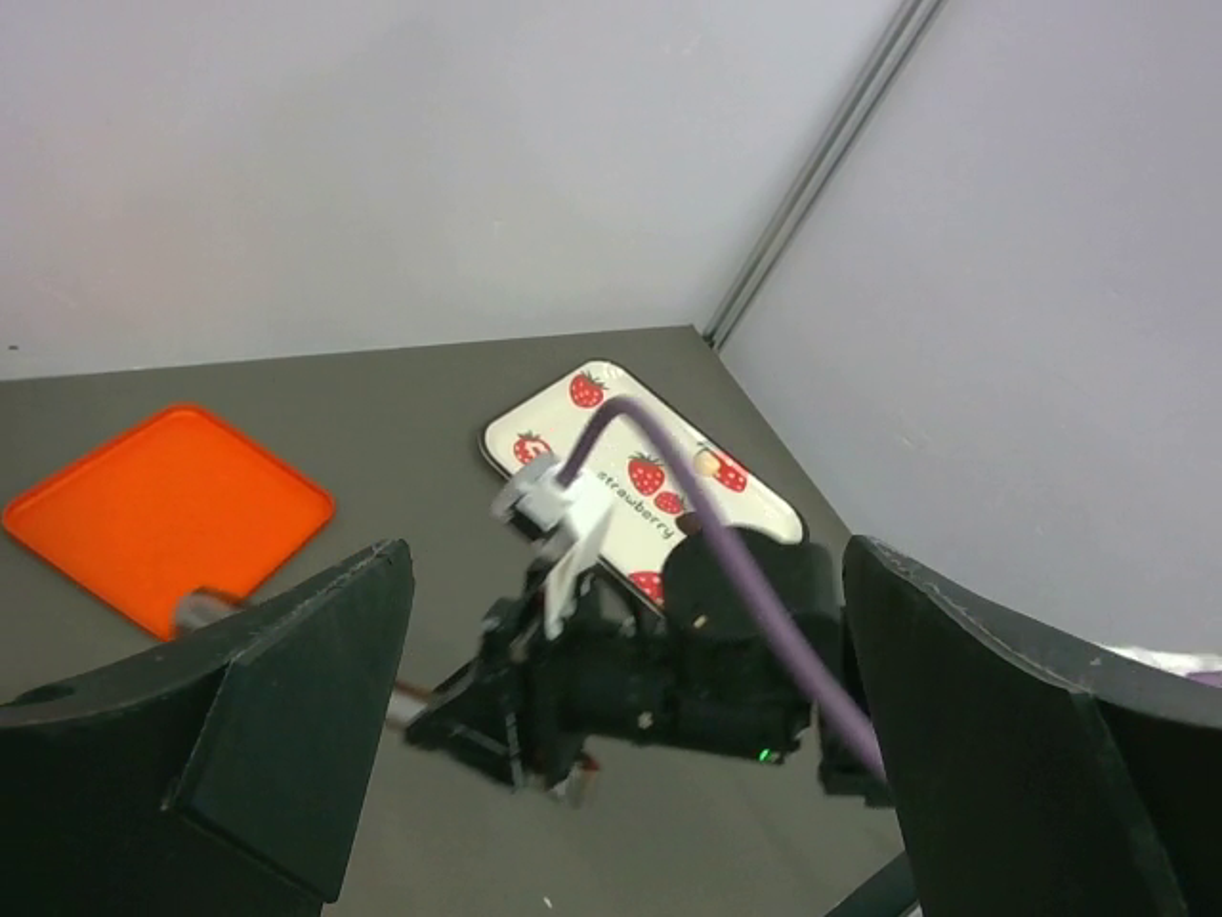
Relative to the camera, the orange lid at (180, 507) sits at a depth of 63 centimetres.
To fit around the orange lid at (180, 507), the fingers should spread 19 centimetres.
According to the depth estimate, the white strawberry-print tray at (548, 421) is 87 centimetres from the camera.
